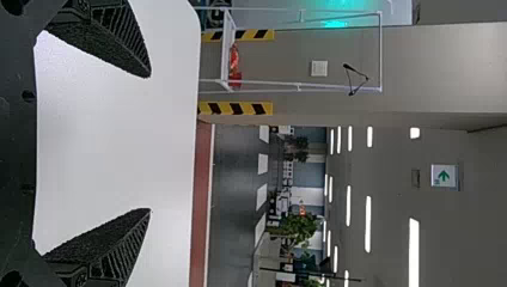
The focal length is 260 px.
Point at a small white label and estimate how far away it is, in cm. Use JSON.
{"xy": [444, 172], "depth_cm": 269.0}
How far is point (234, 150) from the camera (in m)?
4.23
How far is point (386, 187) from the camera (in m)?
4.95
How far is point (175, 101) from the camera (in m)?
0.46
